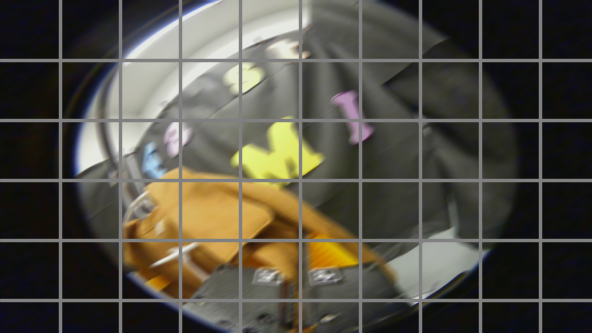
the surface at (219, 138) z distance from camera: 27.4 inches
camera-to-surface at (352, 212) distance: 31.0 inches
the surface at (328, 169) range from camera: 28.6 inches
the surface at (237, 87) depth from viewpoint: 27.5 inches
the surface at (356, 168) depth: 29.6 inches
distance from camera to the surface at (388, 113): 27.4 inches
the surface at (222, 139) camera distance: 27.5 inches
